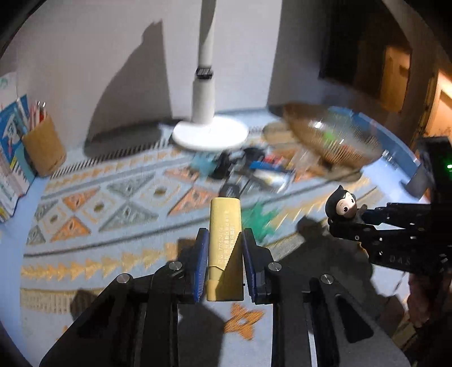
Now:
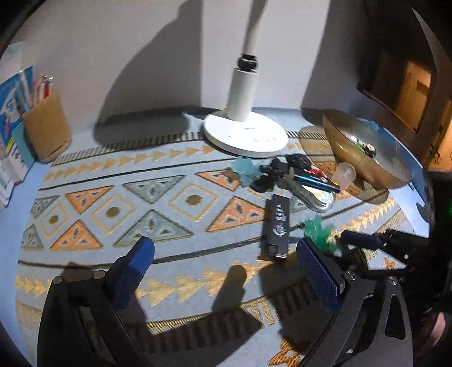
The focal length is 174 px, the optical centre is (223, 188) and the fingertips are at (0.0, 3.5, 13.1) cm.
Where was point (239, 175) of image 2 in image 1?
[198, 168]
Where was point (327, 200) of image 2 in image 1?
[280, 183]
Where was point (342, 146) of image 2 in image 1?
[304, 134]
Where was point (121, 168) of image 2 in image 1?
[105, 174]
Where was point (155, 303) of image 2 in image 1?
[126, 270]
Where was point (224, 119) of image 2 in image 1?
[189, 124]
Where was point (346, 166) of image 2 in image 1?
[302, 152]
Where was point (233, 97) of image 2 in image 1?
[195, 105]
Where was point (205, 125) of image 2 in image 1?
[174, 131]
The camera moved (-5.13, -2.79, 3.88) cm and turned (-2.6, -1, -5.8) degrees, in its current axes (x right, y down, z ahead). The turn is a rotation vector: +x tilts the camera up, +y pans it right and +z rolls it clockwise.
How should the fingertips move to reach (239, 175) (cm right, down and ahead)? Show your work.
Same point in image 1: (198, 168)
Lens distortion: small
Corrected for the turn = (198, 168) rotated by (2.6, 1, 5.8) degrees = (203, 158)
Parallax in x = 203 - 239 = -36 px
Pixels from centre = 203 - 223 = -20 px
Depth = (focal length · move right - pixels from centre · move ahead) / parallax = (174 · (-5.13) - (-20) · 3.88) / (-36) = (-892.62 - (-77.6)) / (-36) = -815.02 / (-36) = 22.6 cm
Right of the camera = (x - centre x) · depth / focal length = (239 - 223) · 22.6 / 174 = 2.1 cm
Down from the camera = (y - centre y) · depth / focal length = (175 - 188) · 22.6 / 174 = -1.7 cm
Offset = (right, down, depth) - fingertips = (2.1, -1.7, 22.6) - (0.0, 3.5, 13.1) = (2.1, -5.2, 9.5) cm
Between the fingers? no
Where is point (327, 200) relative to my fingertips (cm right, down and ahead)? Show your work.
Same point in image 1: (280, 183)
Lens distortion: too large to triangulate
Depth by eye ≈ 20.4 cm
Right of the camera ≈ 14.0 cm
Down from the camera ≈ 1.6 cm
Offset = (right, down, depth) - fingertips = (14.0, 1.6, 20.4) - (0.0, 3.5, 13.1) = (14.0, -1.9, 7.3) cm
Between the fingers? no
